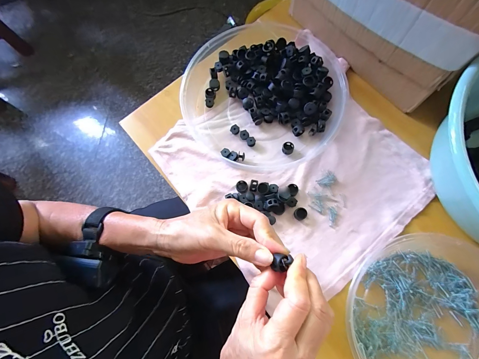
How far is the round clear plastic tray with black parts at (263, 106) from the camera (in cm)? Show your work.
Edges: (179, 97), (347, 96)
True size ~ 25.6 cm
Size in the image = sqrt((347 - 179)**2 + (97 - 96)**2) = 168 px
Focal length ~ 230 px
Distance = focal length * true size / size in the image = 230 * 25.6 / 168 = 35.0 cm
